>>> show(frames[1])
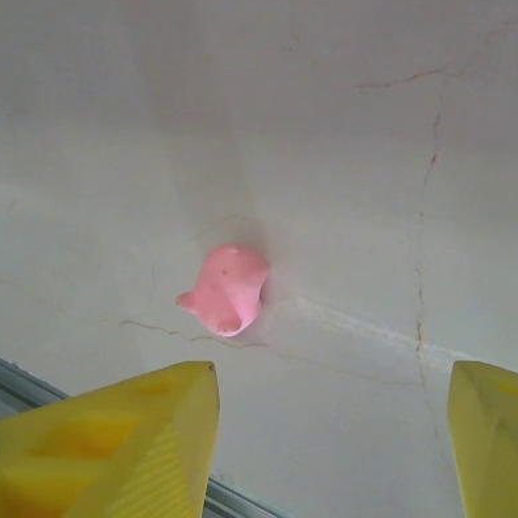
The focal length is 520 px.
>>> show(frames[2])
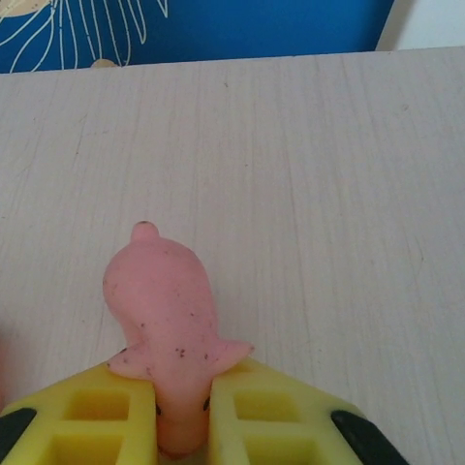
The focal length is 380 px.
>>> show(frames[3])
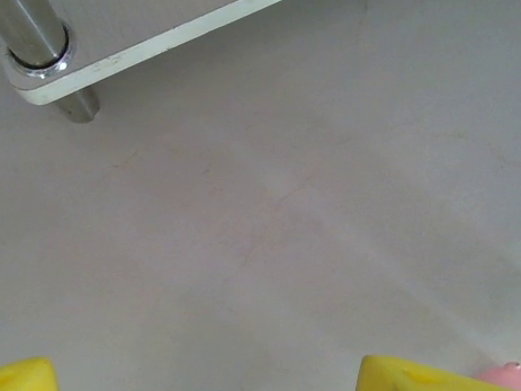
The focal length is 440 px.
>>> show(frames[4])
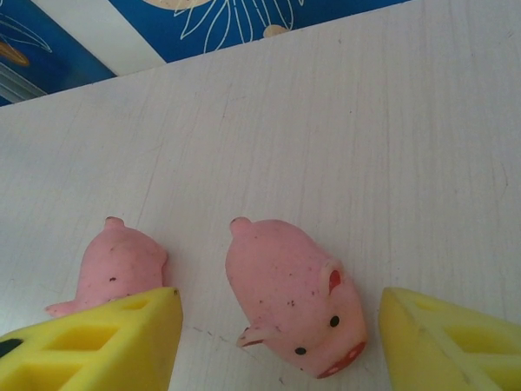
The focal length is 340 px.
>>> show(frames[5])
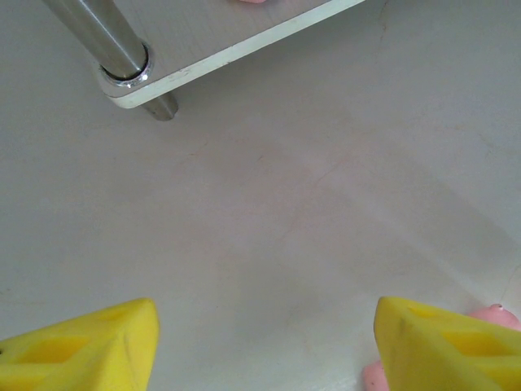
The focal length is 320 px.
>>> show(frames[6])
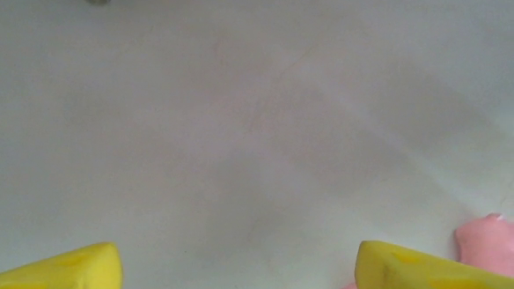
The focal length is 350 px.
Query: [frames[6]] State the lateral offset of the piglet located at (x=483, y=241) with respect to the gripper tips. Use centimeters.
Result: right by 13.7
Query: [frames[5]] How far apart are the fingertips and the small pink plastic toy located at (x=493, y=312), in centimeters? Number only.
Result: 19.6
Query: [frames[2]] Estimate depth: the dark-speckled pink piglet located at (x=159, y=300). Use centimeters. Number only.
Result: 7.8
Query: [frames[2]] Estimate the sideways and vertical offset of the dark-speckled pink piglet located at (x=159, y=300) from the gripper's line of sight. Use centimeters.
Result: left by 0.5, up by 2.5
